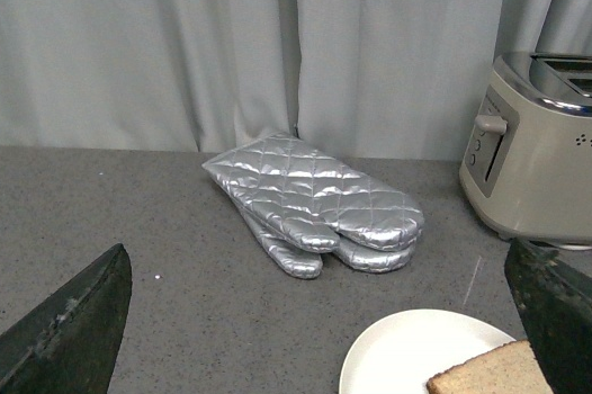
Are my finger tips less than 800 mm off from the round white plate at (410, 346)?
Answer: yes
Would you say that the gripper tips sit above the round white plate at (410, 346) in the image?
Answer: yes
